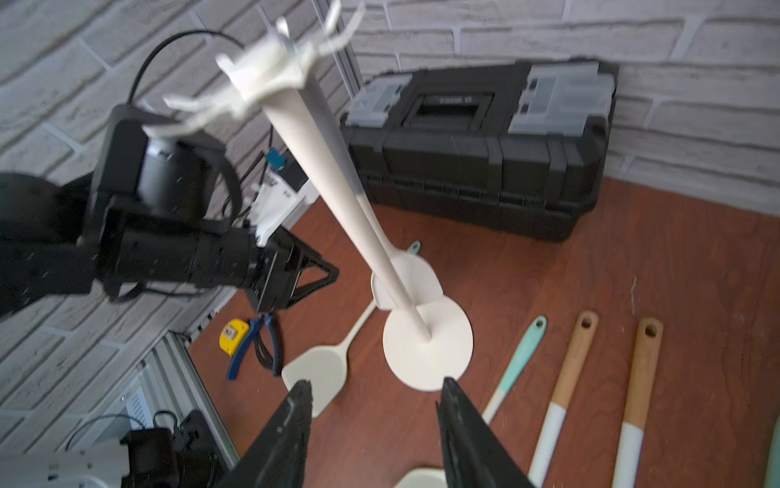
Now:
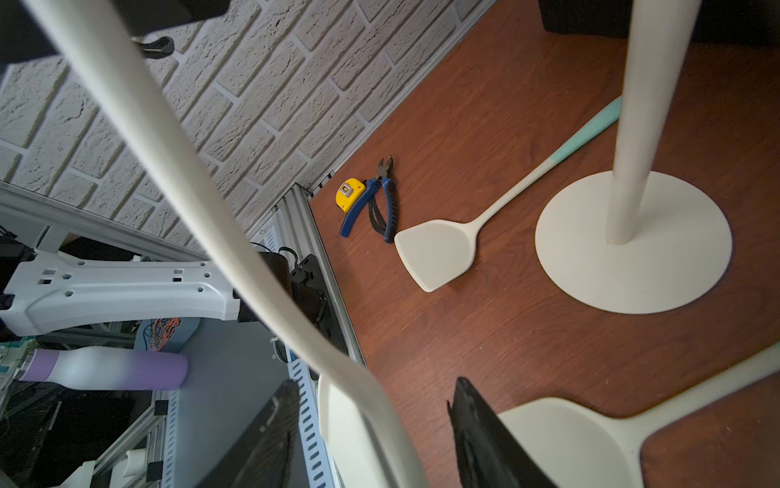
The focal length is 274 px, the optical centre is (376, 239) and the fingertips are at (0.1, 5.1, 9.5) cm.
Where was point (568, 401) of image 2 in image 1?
[422, 468]
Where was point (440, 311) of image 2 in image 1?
[329, 429]
